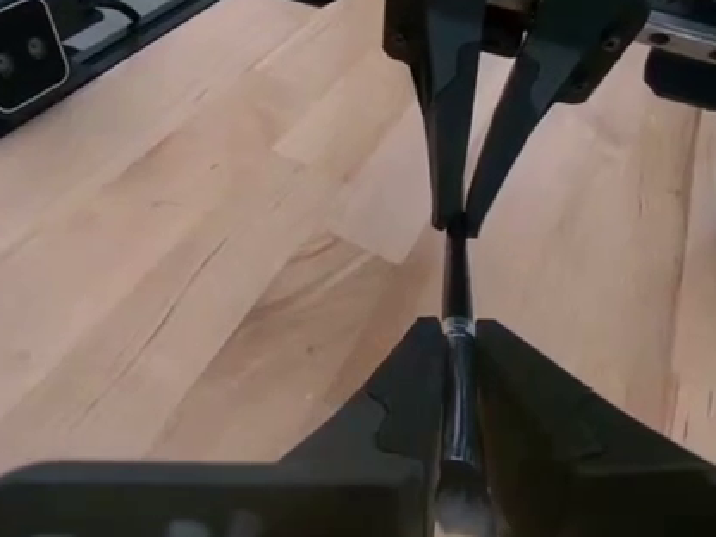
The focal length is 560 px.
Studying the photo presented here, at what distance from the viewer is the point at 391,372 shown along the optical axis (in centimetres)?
8.0

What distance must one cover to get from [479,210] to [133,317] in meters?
0.147

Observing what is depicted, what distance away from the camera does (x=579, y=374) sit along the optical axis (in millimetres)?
241

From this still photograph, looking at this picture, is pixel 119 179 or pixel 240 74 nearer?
pixel 119 179

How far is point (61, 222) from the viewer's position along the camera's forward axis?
0.821ft

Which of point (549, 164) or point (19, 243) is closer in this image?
point (19, 243)

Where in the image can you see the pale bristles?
(462, 501)

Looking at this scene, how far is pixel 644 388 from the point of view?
242 mm

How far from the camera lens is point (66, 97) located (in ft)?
0.977

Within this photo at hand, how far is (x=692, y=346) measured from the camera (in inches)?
10.22

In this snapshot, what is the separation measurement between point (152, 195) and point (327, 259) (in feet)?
0.283

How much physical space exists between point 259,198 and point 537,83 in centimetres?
15.8

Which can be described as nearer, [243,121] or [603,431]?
[603,431]

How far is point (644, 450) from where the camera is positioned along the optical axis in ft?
0.187

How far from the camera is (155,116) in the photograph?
0.300 metres

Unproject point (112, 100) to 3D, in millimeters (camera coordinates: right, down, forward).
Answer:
(-126, -87, 302)

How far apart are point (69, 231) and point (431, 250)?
160mm

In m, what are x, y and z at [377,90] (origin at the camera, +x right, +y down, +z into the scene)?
(0.013, -0.109, 0.345)
